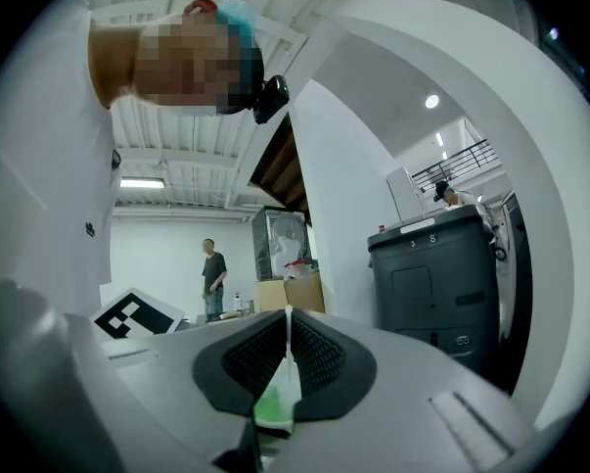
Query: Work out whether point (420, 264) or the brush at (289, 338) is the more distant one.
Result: Point (420, 264) is further.
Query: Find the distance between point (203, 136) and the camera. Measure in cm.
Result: 142.1 cm from the camera.
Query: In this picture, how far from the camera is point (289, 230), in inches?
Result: Point (289, 230) sits about 67.4 in away.
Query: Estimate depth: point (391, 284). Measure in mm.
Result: Roughly 552 mm from the viewpoint.
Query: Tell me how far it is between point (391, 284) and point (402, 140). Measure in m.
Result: Just about 5.510 m.
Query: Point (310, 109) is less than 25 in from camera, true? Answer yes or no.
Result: no
